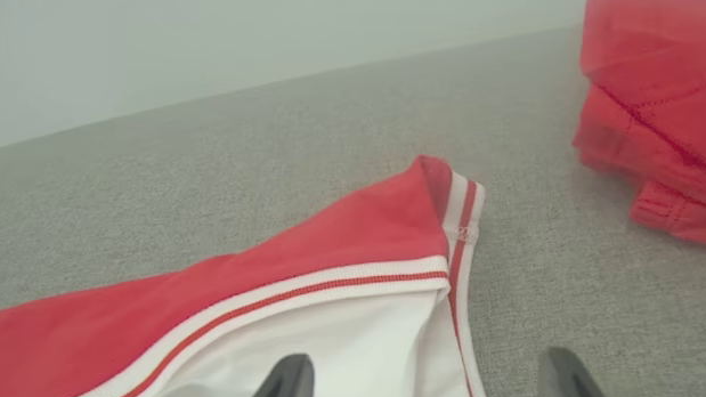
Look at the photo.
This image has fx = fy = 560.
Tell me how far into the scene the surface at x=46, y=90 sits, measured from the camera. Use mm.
722mm
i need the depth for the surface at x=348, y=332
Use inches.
6.8in
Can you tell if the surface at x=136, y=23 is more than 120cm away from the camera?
no
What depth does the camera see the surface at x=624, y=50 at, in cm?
21.2cm
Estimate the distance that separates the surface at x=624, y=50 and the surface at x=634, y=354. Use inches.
4.4in
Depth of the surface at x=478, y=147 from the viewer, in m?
0.290m
